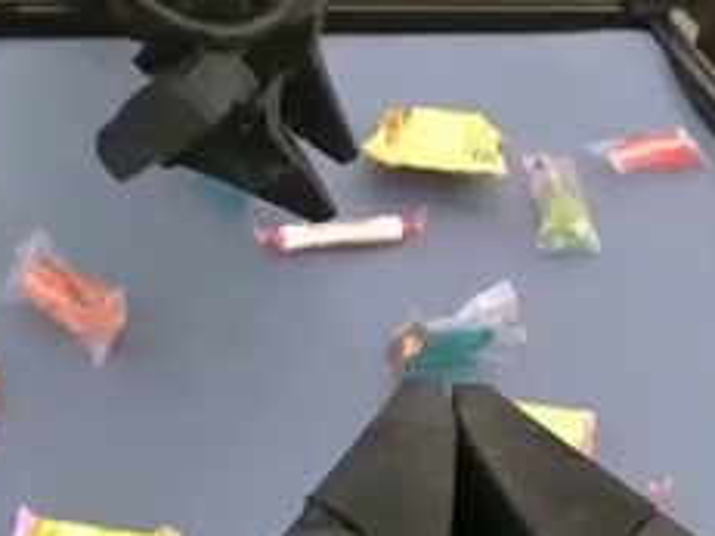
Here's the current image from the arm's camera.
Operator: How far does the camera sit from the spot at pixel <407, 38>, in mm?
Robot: 664 millimetres or so.
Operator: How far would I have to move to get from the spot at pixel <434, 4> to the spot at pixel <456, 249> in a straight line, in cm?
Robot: Around 24.0 centimetres, point to point.
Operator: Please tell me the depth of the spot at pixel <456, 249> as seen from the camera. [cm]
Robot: Somewhere near 51.2 centimetres.
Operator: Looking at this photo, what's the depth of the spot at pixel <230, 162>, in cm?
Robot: The depth is 42.6 centimetres.
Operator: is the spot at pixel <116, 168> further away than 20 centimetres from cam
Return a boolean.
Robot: True
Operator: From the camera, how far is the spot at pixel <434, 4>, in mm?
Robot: Close to 681 millimetres.
